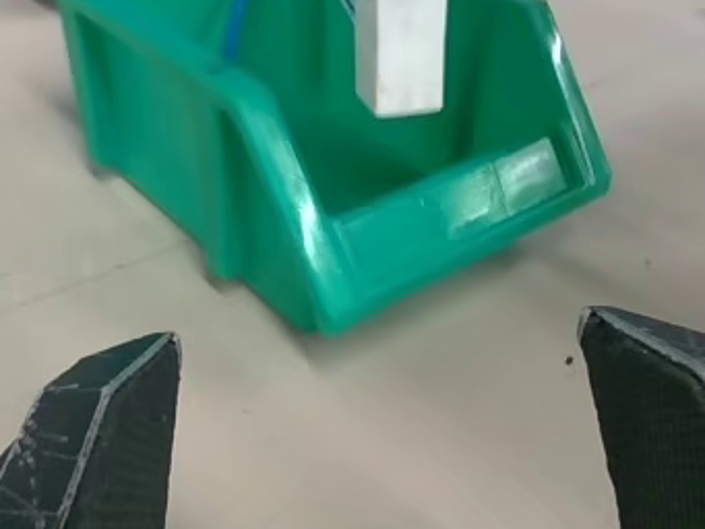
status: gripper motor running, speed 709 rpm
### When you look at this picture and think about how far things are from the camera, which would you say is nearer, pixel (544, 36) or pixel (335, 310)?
pixel (335, 310)

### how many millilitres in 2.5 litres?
2500 mL

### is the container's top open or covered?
It's open, with no lid on it.

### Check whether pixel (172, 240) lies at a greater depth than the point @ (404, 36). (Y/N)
Y

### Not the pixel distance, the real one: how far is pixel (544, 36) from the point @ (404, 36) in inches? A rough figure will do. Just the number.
2

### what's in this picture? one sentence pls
A green plastic bin with a white block-shaped object in it sits on a pale surface, with two dark gripper fingers in the foreground.

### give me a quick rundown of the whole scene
A wrist or gripper camera looks down at a pale, slightly marked surface with a green open-front bin toward the top of the frame. A white block-like piece and something blue are visible at the bin, which runs out of frame at the top. Two dark, scuffed gripper fingers come in from the lower left and right corners.

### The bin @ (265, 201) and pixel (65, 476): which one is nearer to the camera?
pixel (65, 476)

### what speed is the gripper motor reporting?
The gripper motor is reporting 709 rpm.

